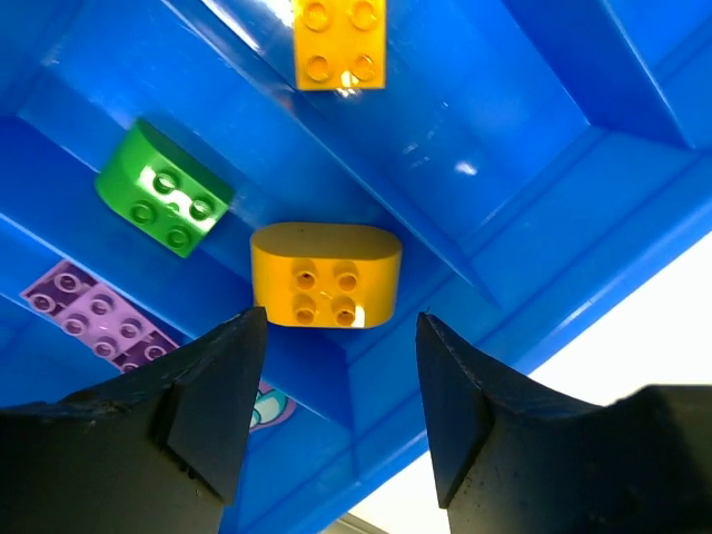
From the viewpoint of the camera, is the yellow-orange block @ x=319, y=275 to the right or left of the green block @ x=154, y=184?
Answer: right
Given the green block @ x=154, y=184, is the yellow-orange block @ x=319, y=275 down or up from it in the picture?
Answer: down
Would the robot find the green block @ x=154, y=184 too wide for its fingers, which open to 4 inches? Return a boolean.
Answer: false
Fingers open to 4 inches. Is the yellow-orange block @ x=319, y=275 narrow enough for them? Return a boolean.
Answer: true
